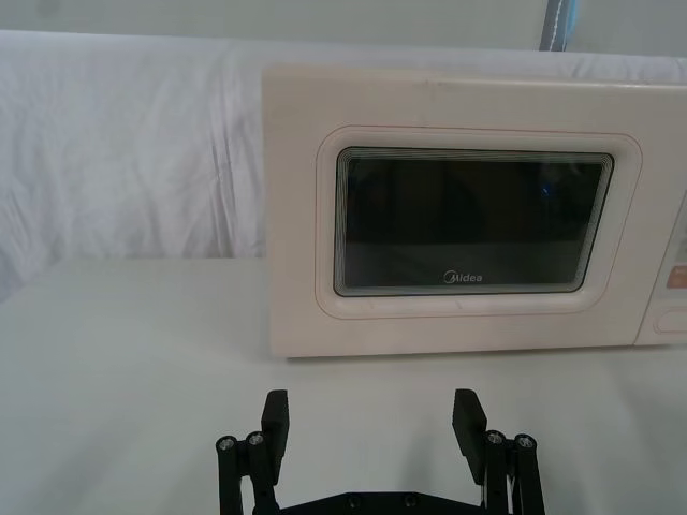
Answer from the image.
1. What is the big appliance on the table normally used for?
It is normally used for heating or cooking food.
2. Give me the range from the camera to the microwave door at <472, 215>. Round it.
14 inches
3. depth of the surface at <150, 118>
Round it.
24 inches
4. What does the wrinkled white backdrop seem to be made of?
Fabric
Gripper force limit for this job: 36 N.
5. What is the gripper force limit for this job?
The gripper force limit is 36 N.
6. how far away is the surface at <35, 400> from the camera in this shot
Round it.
14 inches
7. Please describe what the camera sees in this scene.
A pale microwave with a dark window sits on a white surface, with its right side cut off by the edge of the photo. White cloth hangs behind it. Two black gripper fingers reach in from the bottom.
